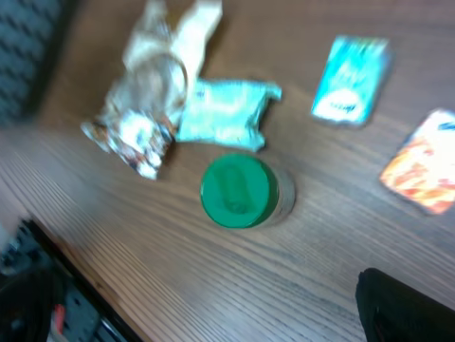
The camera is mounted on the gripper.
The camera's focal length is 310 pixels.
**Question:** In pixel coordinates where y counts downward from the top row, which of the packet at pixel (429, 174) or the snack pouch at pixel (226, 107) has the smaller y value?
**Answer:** The snack pouch.

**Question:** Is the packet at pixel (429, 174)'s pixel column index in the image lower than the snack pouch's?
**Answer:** No.

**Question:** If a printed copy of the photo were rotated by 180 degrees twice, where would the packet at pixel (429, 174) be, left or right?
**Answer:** Right.

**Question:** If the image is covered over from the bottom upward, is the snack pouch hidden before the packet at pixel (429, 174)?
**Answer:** No.

